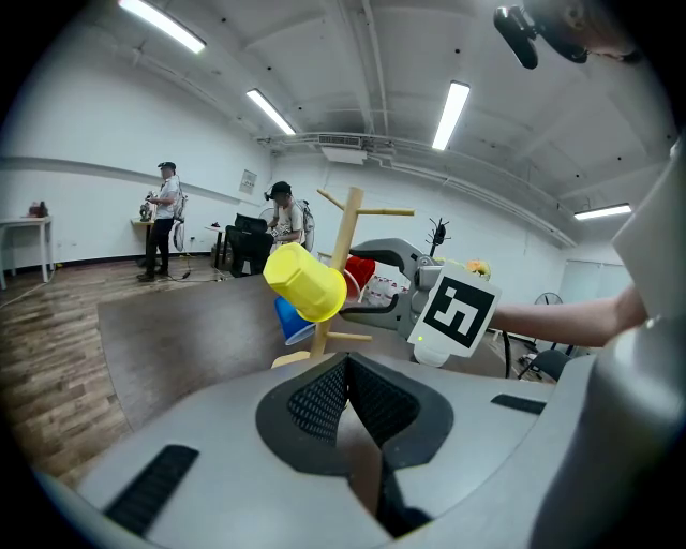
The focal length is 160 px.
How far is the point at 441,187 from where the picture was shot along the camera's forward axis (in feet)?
9.549

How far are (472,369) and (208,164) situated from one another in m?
4.352

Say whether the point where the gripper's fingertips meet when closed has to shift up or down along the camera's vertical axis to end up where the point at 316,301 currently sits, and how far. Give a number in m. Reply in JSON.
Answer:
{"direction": "up", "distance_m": 0.025}

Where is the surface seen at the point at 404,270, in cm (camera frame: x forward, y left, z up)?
(19.9, -7.7, 0.4)

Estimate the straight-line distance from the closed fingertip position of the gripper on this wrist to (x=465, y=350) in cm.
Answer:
9.9

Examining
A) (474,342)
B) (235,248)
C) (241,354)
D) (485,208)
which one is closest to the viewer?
(474,342)

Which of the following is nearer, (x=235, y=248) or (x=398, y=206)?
(x=235, y=248)

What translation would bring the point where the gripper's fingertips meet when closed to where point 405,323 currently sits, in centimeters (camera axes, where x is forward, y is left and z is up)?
(7.8, -6.8, -0.8)

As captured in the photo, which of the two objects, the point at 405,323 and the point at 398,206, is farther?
the point at 398,206

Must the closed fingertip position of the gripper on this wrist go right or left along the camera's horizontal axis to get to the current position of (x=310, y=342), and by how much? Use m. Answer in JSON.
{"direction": "left", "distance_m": 0.093}

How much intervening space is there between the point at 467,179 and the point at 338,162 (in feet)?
9.613

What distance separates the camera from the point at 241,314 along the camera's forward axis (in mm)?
412

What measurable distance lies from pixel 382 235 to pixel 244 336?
10.883 ft

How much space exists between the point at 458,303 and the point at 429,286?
0.119ft

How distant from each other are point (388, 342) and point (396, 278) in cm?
299.8

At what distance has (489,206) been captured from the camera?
265.8cm

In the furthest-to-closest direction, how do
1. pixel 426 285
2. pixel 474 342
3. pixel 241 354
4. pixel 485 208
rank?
pixel 485 208, pixel 241 354, pixel 426 285, pixel 474 342

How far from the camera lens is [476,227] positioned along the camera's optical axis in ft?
9.152

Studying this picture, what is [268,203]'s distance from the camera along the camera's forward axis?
3962mm

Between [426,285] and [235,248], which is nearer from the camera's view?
[426,285]

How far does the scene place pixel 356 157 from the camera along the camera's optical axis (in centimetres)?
289.5

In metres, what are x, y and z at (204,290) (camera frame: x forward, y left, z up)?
(0.458, 0.484, -0.057)

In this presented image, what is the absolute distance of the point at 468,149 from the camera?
2.323 metres

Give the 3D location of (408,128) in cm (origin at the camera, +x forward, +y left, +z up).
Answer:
(232.5, -122.3, 275.1)

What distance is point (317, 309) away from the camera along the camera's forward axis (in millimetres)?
169

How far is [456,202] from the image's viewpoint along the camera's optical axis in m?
2.860

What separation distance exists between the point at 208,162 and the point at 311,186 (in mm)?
2333
